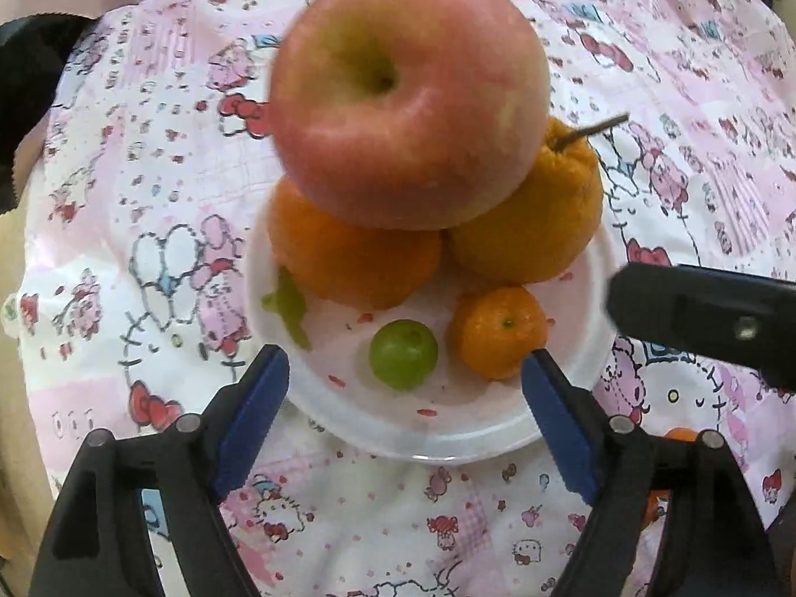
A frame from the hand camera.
Dragging both straight at the camera, does the green fruit located at (403, 347) reach it after the apple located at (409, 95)? -> yes
If only a small saucer is free to put one down on, which would fit on it less easily, the apple or the green fruit located at (403, 347)? -> the apple
A person stands in front of the camera, facing it. Which of their hands, left or right, is nearer to the printed cloth located at (154, 175)? -> right
